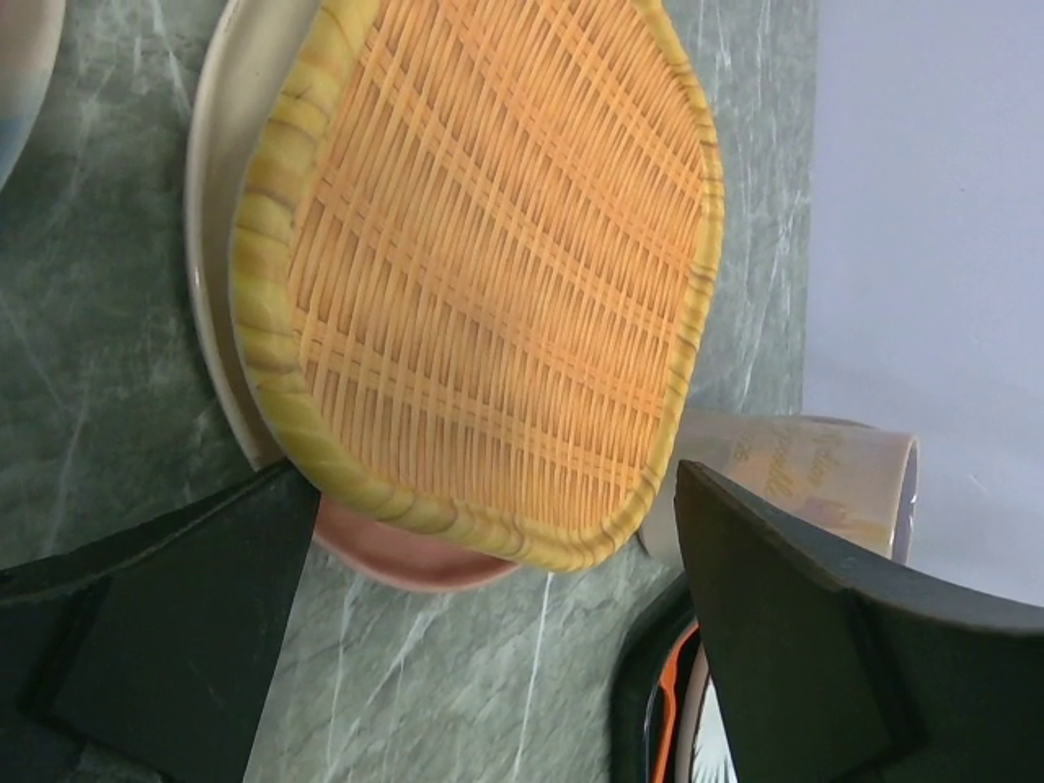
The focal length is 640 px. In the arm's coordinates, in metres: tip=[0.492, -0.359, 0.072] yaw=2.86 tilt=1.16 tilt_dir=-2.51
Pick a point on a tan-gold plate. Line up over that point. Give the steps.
Tan-gold plate: pixel (477, 235)
Going straight down, the gripper lands at: (418, 459)
Error right in the picture ≈ 0.028 m
Error up in the picture ≈ 0.061 m
Picture right, in the arm's axes = (cos(yaw), sin(yaw)) = (cos(2.86), sin(2.86)) = (-0.961, 0.278)
Picture up, in the arm's axes = (-sin(yaw), cos(yaw)) = (-0.278, -0.961)
Move = error right × picture right + error up × picture up = 0.028 × (-0.961, 0.278) + 0.061 × (-0.278, -0.961) = (-0.044, -0.051) m
Goal = tip + move = (0.492, -0.359) + (-0.044, -0.051) = (0.448, -0.410) m
Length of the move = √((-0.044)² + (-0.051)²) = 0.067 m
Lined up to begin with (within 0.02 m)? 0.067 ≥ 0.02, so no
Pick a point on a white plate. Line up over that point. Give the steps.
White plate: pixel (258, 36)
Going straight down, the gripper lands at: (418, 459)
Error right in the picture ≈ -0.035 m
Error up in the picture ≈ 0.096 m
Picture right, in the arm's axes = (cos(yaw), sin(yaw)) = (cos(2.86), sin(2.86)) = (-0.961, 0.278)
Picture up, in the arm's axes = (-sin(yaw), cos(yaw)) = (-0.278, -0.961)
Move = error right × picture right + error up × picture up = -0.035 × (-0.961, 0.278) + 0.096 × (-0.278, -0.961) = (0.007, -0.102) m
Goal = tip + move = (0.492, -0.359) + (0.007, -0.102) = (0.499, -0.461) m
Length of the move = √(0.007² + (-0.102)²) = 0.102 m
Lined up to begin with (within 0.02 m)? 0.102 ≥ 0.02, so no
